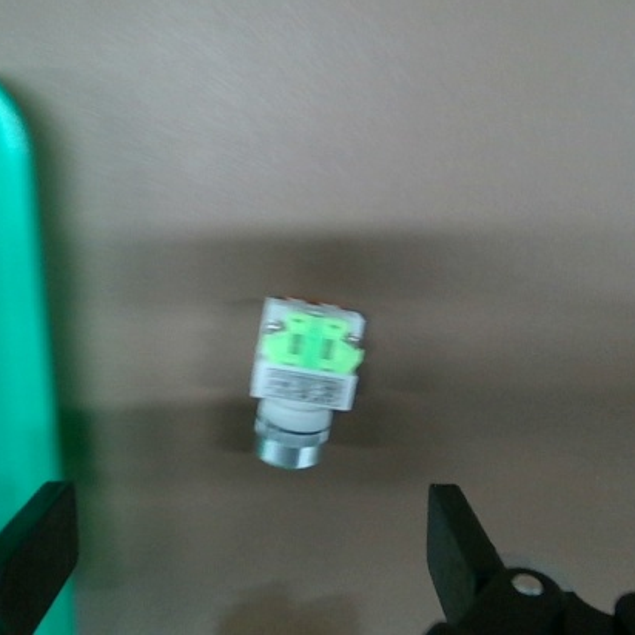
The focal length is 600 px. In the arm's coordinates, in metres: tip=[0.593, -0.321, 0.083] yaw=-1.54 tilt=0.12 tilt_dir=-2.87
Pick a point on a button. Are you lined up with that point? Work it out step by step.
Button: pixel (307, 373)
Spot straight below the gripper: (259, 400)
Offset right in the image ≈ 0.018 m
Offset up in the image ≈ 0.010 m
Image right, in the arm's axes = (cos(yaw), sin(yaw)) = (cos(-1.54), sin(-1.54)) = (0.031, -1.000)
Image up, in the arm's axes = (-sin(yaw), cos(yaw)) = (1.000, 0.031)
Move = offset right × image right + offset up × image up = 0.018 × (0.031, -1.000) + 0.010 × (1.000, 0.031) = (0.011, -0.018) m
New position = tip + move = (0.593, -0.321) + (0.011, -0.018) = (0.604, -0.339) m
Length of the move = √(0.011² + (-0.018)²) = 0.021 m
Lined up (within 0.02 m)? 0.021 ≥ 0.02, so no
